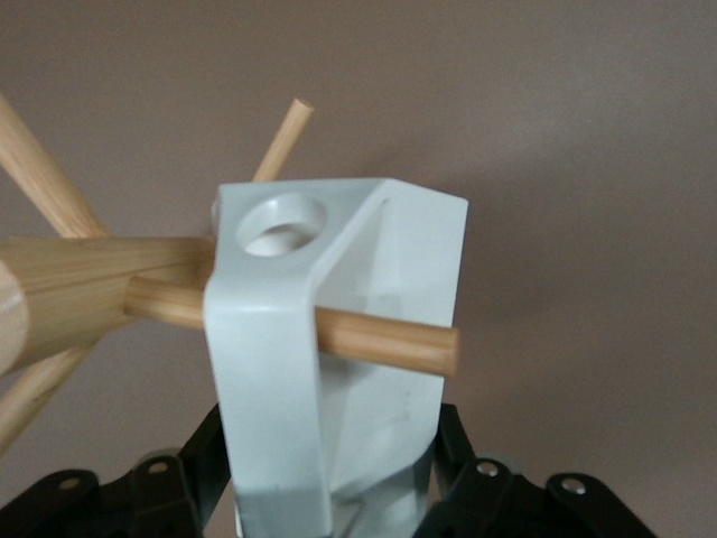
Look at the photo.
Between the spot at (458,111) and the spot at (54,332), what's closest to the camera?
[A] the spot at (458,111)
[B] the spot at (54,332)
[B]
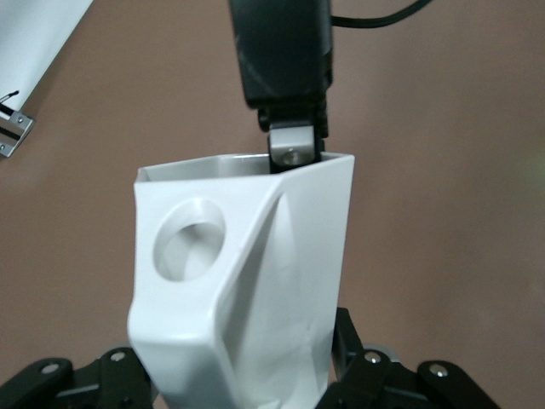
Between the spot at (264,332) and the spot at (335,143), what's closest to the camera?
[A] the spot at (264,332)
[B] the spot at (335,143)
[A]
